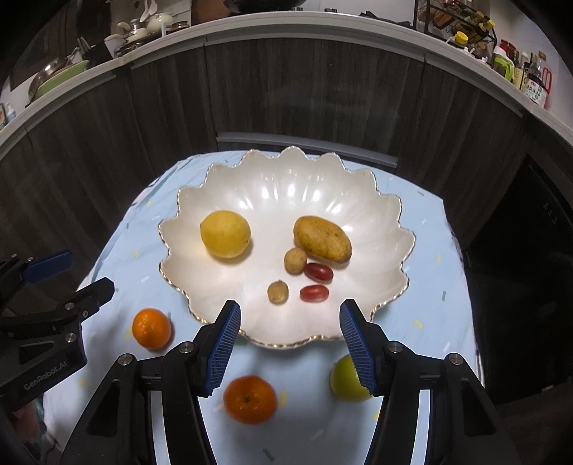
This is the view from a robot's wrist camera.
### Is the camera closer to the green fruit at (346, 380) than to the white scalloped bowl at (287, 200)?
Yes

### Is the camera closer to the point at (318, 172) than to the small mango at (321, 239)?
No

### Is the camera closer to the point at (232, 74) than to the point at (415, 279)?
No

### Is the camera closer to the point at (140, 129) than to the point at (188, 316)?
No

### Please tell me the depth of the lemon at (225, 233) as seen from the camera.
23.1 cm

